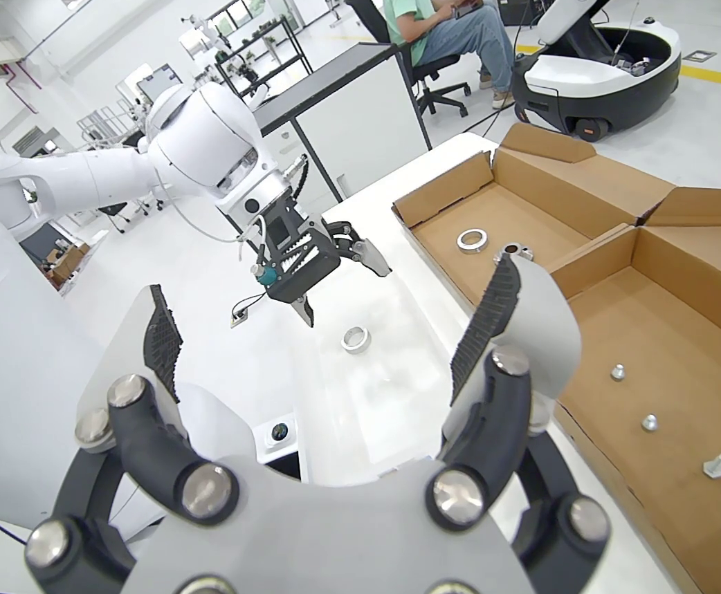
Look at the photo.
Prompt: What's the z-distance of the spot at pixel (272, 118) from the camera? [meters] A rough figure will do. Answer in JSON.
Response: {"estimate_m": 0.9}

Prompt: I'd like the distance from the camera to the spot at pixel (12, 253). [meters] A rough figure will do. Answer in JSON.
Response: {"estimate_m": 0.3}

Prompt: Camera distance of the spot at pixel (106, 331)? [meters] A rough figure will do. Answer in JSON.
Response: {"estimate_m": 2.6}

Prompt: The spot at pixel (98, 309) or the spot at pixel (503, 52), which one's closer? Answer in JSON.
Response: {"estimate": "spot at pixel (503, 52)"}

Prompt: What distance is the spot at pixel (13, 41) from the camera at? [meters] A rough figure will do. Answer in JSON.
Response: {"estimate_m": 3.9}

Prompt: What is the distance between the spot at pixel (13, 41) and the spot at pixel (12, 253), measured point to point? [meters] A rough figure will do. Answer in JSON.
Response: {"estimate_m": 7.0}

Prompt: Along the viewing direction, how far away is the spot at pixel (46, 74)? [meters] A rough figure will do. Answer in JSON.
Response: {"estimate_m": 4.2}

